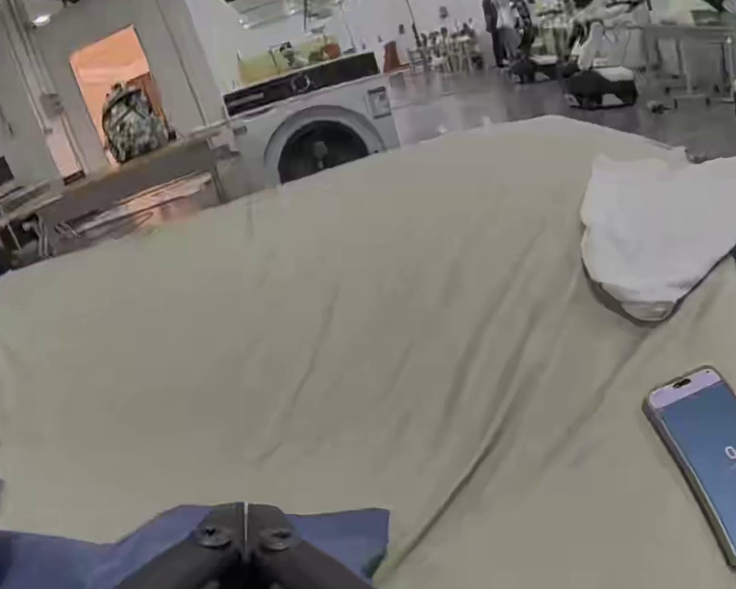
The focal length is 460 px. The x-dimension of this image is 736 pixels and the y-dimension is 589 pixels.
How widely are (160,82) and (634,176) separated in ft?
21.49

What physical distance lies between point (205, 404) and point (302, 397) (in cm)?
10.1

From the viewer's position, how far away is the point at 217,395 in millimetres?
425

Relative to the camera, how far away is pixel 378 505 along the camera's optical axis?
290 millimetres

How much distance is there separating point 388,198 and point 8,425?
0.70m

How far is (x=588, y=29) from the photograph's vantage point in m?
3.56

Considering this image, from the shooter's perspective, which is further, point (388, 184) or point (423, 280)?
point (388, 184)

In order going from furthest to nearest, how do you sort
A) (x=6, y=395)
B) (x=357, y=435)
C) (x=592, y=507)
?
(x=6, y=395)
(x=357, y=435)
(x=592, y=507)

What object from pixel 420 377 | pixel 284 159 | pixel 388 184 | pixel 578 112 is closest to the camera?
pixel 420 377

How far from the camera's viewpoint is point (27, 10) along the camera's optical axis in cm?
448.4

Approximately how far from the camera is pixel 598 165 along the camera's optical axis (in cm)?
71.6

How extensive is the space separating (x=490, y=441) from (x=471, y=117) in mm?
4917

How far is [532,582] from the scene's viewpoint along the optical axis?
22.1 centimetres

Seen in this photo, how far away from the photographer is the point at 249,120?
153.4cm

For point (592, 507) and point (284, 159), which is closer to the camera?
point (592, 507)

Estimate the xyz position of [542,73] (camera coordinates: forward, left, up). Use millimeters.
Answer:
(5830, -2612, 3025)

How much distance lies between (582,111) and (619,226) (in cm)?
407.0

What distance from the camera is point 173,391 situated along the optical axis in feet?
1.45

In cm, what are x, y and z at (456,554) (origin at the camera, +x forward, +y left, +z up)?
(24.7, -6.1, -15.2)

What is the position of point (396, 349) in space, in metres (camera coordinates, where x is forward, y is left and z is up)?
(0.438, -0.028, -0.052)

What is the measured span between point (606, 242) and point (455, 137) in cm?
76.4

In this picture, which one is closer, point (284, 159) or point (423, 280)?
point (423, 280)

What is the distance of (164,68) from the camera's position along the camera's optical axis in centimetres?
547.6
